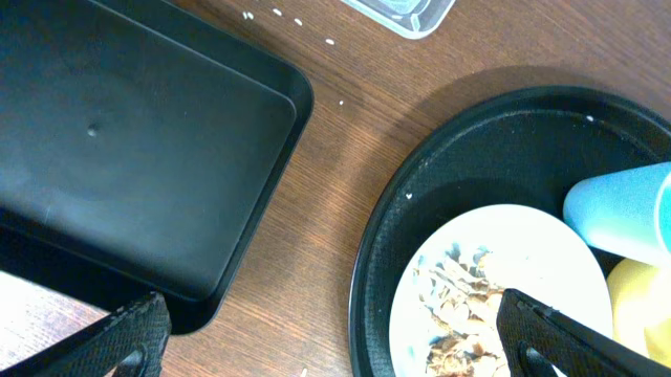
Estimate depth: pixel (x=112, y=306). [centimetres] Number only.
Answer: 20.6
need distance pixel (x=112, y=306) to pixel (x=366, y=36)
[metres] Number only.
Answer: 0.262
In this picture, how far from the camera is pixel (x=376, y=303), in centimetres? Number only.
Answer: 26.3
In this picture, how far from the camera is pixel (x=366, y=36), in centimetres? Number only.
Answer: 27.4
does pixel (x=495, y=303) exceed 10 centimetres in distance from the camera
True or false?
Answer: True.
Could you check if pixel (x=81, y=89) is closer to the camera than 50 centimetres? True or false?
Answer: True.
